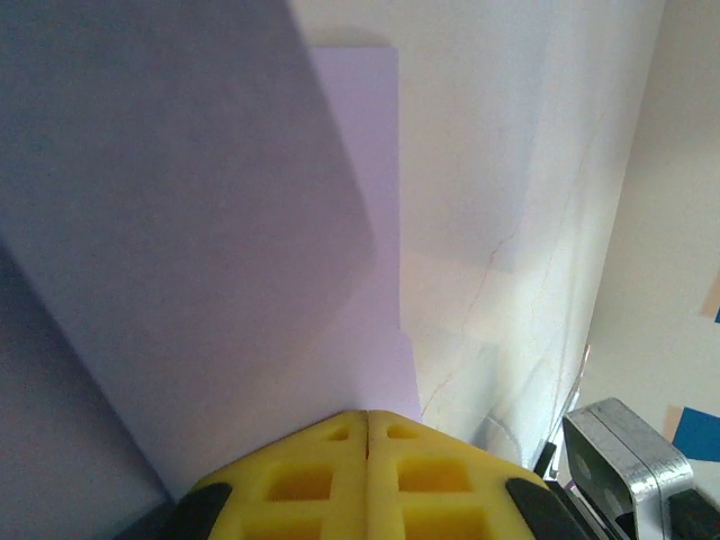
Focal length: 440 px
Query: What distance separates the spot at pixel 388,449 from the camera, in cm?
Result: ~7.3cm
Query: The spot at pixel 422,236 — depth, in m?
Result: ~0.107m
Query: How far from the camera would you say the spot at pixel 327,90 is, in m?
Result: ~0.069m
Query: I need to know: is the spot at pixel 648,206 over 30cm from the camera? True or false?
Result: true
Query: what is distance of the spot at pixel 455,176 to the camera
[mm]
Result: ~114mm
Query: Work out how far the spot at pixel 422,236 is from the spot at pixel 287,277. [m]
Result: ~0.046m
